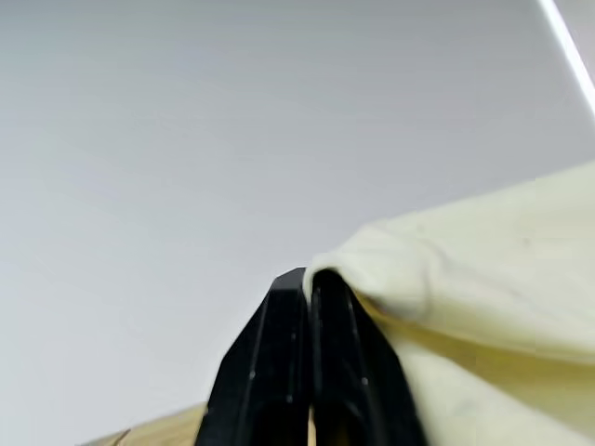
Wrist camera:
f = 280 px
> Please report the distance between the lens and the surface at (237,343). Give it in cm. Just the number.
6.2
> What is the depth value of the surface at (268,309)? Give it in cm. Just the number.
6.7
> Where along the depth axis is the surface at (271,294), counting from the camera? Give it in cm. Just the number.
7.1
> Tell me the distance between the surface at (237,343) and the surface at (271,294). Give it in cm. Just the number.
1.4
